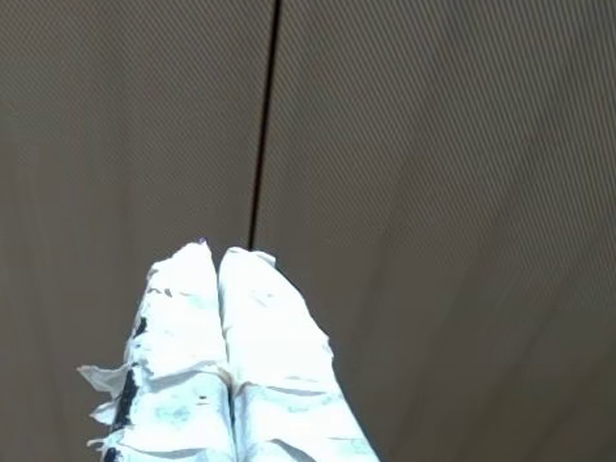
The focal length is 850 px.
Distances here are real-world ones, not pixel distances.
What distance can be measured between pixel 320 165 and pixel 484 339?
165mm

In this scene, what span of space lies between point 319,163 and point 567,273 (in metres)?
0.15

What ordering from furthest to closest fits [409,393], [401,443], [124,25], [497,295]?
[401,443] > [409,393] > [497,295] > [124,25]

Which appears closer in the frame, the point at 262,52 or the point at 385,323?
the point at 262,52

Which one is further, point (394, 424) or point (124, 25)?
point (394, 424)

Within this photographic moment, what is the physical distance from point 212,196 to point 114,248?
0.172 ft

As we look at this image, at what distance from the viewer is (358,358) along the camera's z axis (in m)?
0.46

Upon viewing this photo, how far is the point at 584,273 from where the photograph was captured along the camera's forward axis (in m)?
0.42

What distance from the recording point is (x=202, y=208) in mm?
348

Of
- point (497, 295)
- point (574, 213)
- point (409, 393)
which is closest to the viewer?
point (574, 213)

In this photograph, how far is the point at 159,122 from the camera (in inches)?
12.21

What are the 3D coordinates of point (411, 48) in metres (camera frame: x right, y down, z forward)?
(0.033, -0.059, 0.303)

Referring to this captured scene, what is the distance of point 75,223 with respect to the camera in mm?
345

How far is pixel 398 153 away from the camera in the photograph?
340mm

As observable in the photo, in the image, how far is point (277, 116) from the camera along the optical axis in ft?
1.04

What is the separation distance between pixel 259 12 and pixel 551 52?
0.333 ft

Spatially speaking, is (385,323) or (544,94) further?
(385,323)

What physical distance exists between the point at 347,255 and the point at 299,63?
11.0 cm

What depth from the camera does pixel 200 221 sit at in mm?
354

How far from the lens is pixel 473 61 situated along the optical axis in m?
0.31

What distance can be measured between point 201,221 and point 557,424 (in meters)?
0.30

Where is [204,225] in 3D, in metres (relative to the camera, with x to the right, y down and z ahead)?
(-0.044, -0.002, 0.357)

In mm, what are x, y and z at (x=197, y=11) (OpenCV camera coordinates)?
(-36, -69, 278)
